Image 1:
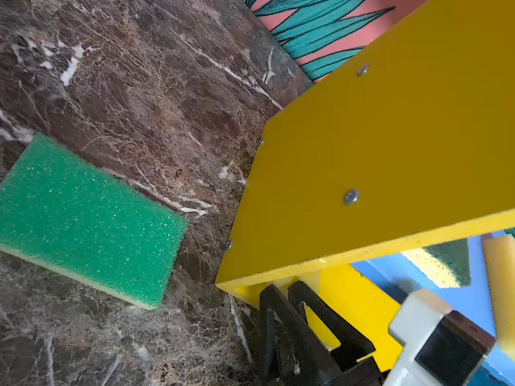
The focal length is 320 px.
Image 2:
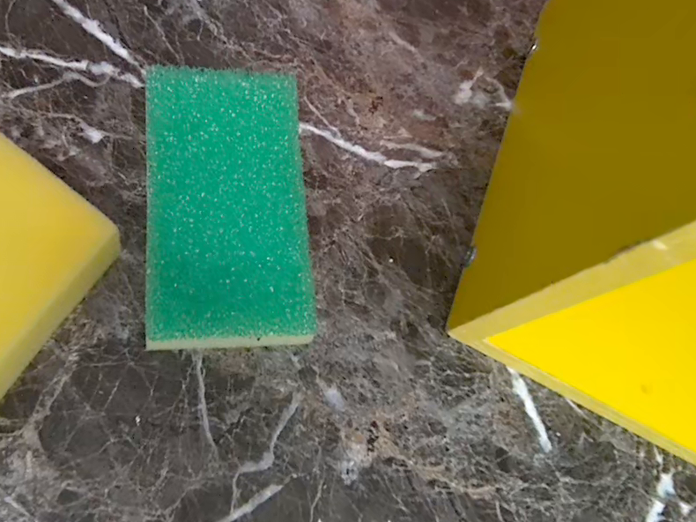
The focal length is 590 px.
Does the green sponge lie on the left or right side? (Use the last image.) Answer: Left
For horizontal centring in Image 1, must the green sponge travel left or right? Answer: Right
